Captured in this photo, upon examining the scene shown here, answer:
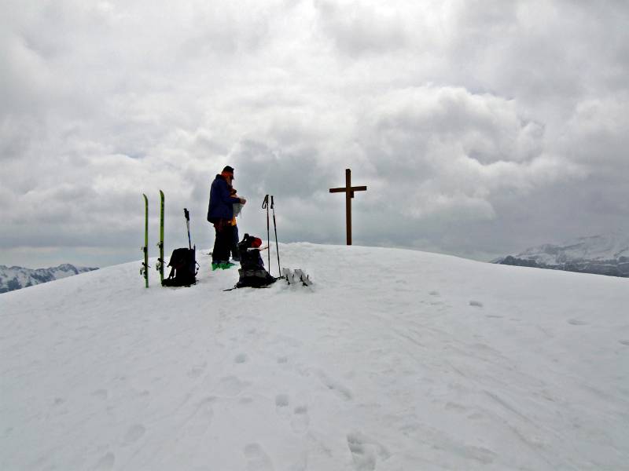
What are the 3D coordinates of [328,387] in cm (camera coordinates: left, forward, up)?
(-18, 488, -196)

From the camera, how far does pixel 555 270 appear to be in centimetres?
1062

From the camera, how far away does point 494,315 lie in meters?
6.86

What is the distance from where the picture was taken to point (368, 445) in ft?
12.6

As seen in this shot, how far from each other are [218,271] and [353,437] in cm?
932

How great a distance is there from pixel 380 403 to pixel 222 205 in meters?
9.74

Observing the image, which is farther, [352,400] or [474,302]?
[474,302]

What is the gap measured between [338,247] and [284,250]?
2.09m

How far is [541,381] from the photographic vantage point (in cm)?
486

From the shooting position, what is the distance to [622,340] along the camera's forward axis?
5.55 m

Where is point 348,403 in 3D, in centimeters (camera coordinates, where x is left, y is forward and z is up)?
(-41, 454, -201)

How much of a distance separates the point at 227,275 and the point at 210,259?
2948mm

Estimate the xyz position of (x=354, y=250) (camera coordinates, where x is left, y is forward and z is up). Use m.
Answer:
(-1.44, 13.73, -0.53)

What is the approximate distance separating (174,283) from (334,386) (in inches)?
302

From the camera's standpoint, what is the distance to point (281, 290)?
948cm

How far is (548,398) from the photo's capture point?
178 inches

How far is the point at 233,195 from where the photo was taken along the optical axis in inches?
518

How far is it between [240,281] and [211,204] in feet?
12.5

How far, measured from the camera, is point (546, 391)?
4.66 metres
